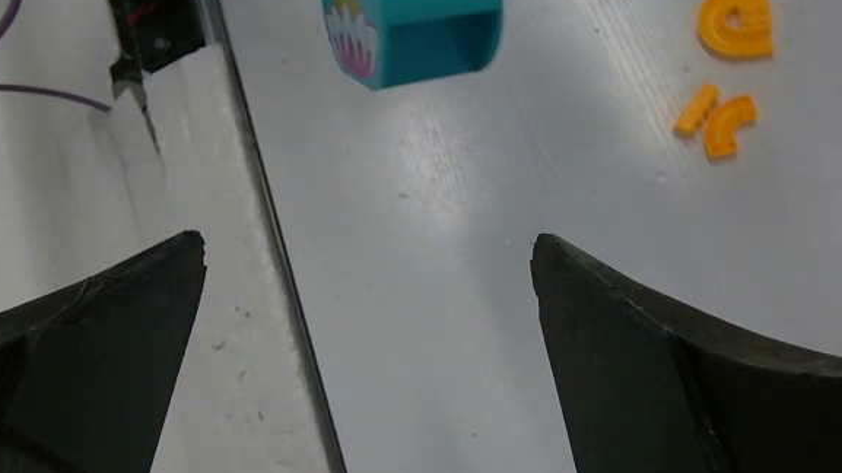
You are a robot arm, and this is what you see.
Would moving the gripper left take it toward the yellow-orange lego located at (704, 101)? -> No.
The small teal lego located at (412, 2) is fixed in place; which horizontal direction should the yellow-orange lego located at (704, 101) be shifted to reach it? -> left
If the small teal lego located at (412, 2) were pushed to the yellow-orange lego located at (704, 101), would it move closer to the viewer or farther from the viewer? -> farther
